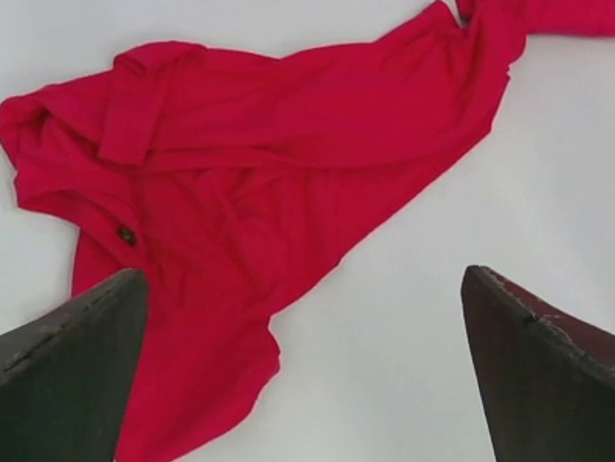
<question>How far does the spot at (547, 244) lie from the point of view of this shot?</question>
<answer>The distance from the camera to the spot at (547, 244) is 0.613 metres.</answer>
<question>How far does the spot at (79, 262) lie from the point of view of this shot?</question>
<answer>The distance from the camera to the spot at (79, 262) is 0.537 metres.</answer>
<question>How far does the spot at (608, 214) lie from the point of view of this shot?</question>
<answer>The distance from the camera to the spot at (608, 214) is 0.630 metres.</answer>
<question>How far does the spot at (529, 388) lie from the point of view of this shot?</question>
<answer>The distance from the camera to the spot at (529, 388) is 0.106 metres.</answer>
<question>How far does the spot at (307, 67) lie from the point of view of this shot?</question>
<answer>The distance from the camera to the spot at (307, 67) is 0.610 metres.</answer>
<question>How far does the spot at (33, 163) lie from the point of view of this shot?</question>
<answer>The distance from the camera to the spot at (33, 163) is 0.534 metres.</answer>
